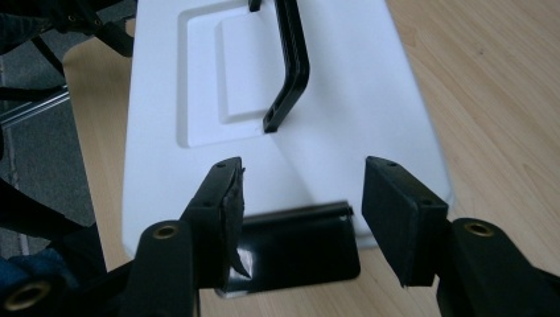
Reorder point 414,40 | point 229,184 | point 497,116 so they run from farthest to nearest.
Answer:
1. point 414,40
2. point 497,116
3. point 229,184

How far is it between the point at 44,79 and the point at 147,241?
168.6cm

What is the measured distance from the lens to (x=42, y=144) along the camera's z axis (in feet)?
3.739

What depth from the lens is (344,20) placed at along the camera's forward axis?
0.764ft

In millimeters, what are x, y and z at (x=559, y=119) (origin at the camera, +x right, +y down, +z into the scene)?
(279, -39, 285)

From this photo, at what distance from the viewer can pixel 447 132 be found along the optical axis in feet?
0.971

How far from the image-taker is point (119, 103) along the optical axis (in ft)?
1.207

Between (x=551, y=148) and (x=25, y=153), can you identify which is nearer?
(x=551, y=148)

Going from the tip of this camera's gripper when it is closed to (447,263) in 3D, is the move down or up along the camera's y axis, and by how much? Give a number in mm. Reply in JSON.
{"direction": "down", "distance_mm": 18}

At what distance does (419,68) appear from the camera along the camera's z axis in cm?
32.8

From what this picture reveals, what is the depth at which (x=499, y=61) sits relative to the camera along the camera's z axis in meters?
0.317

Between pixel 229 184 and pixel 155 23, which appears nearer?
pixel 229 184

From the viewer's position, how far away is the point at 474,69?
31.8 centimetres

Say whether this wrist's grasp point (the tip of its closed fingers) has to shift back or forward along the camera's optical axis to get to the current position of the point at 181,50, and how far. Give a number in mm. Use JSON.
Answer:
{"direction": "forward", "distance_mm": 139}

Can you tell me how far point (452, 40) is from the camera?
335mm

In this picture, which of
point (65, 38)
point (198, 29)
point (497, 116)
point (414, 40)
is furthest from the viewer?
point (65, 38)

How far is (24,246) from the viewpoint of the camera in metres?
1.001

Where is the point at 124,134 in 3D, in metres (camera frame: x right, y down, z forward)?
(-0.190, -0.030, 0.350)

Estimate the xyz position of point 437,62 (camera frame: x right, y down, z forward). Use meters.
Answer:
(0.181, -0.109, 0.327)

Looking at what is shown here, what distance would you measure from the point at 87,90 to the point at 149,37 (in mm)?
190

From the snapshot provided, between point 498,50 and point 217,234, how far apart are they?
0.389 meters

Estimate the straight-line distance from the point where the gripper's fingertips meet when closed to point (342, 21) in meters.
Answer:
0.174

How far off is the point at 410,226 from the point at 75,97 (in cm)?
44.8

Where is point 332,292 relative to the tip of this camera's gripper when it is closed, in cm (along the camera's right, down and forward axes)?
(3.8, 11.4, 14.5)

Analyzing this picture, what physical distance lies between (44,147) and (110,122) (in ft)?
3.472

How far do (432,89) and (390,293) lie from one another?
21.9cm
